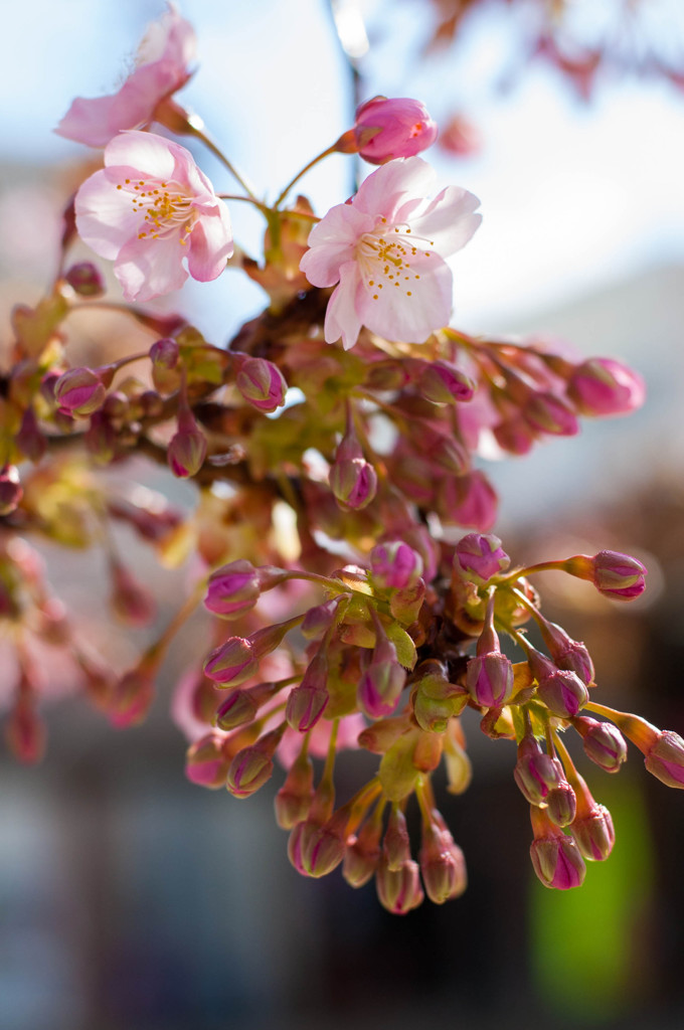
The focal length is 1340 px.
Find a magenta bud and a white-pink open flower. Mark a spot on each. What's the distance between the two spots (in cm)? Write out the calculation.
Magenta bud: pixel (391, 129), depth: about 22.8 cm
White-pink open flower: pixel (390, 254), depth: about 23.1 cm
Gap in the image plane: about 2.1 cm
Depth gap = 23.1 - 22.8 = 0.3 cm
Distance = sqrt(gap in the image plane^2 + depth gap^2) = sqrt(2.1^2 + 0.3^2) = 2.1 cm
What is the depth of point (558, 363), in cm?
27.2
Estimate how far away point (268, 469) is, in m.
0.267
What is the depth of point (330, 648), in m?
0.218
